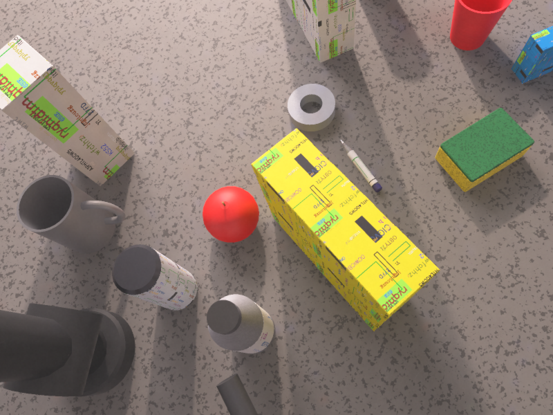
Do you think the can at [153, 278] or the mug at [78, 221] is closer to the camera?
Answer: the can
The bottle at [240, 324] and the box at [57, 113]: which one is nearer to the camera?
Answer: the bottle
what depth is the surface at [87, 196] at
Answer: 56.3 cm
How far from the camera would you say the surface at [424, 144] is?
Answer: 59.8 cm
